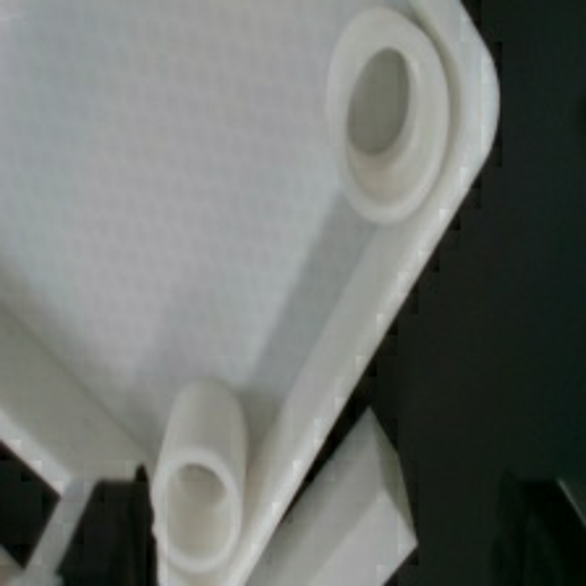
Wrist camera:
Is the spot at pixel (396, 461) out past 9 centimetres from the camera? Return a boolean.
true

Compared with the spot at pixel (558, 40), is the spot at pixel (98, 430) farther from the camera? Return a boolean.
true

Depth of the spot at pixel (239, 312) from the viewer in cm?
16.1

Any idea how far the spot at pixel (281, 537) is from the spot at pixel (351, 215) in cm?
9.3

